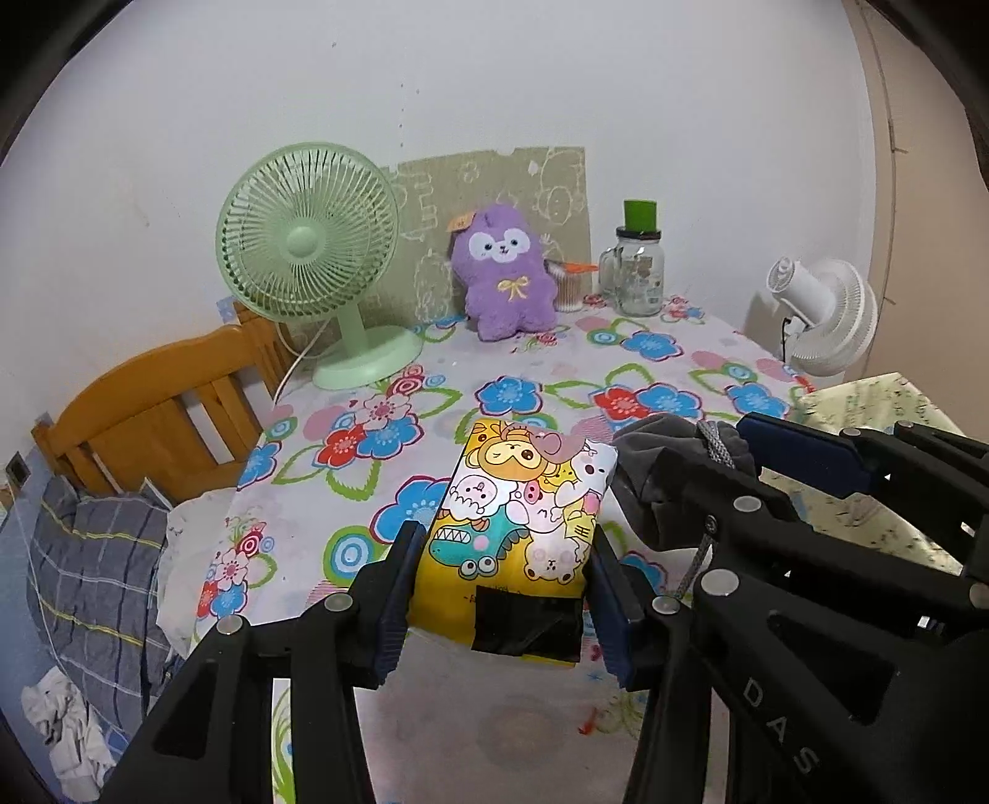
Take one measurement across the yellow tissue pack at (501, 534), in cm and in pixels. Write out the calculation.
Actual size ≈ 4.5 cm
Edge pixels: (436, 518), (587, 556)
Size in the image = sqrt((587 - 436)^2 + (556 - 518)^2) = 156 px
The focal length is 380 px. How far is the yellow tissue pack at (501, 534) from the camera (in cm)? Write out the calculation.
Depth = focal length * actual size / size in the image = 380 * 4.5 / 156 = 11.0 cm
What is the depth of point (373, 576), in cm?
8.8
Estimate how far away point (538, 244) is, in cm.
54.1
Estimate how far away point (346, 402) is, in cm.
46.0
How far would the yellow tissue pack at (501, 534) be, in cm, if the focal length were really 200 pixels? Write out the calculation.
Depth = focal length * actual size / size in the image = 200 * 4.5 / 156 = 5.8 cm
